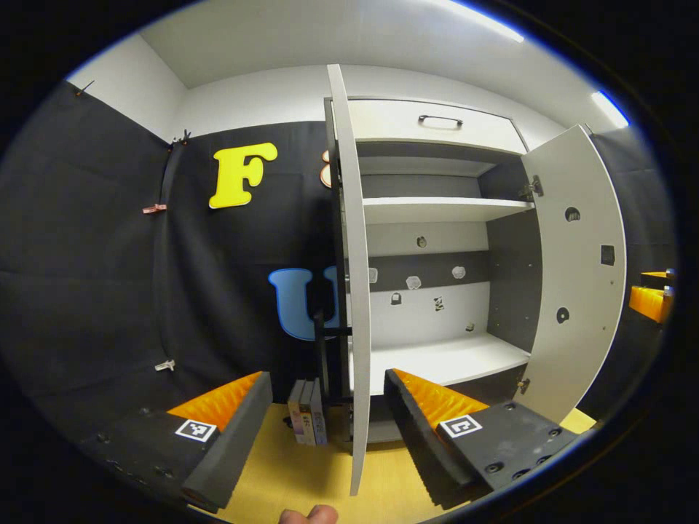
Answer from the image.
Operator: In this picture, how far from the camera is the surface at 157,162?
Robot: Around 0.663 meters.
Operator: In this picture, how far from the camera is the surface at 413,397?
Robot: Around 0.100 meters.
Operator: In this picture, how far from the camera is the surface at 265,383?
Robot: Around 0.128 meters.
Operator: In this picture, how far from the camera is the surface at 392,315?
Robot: Around 0.753 meters.
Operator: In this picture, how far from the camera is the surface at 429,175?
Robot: Around 0.733 meters.
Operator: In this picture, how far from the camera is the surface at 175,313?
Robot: Around 0.718 meters.
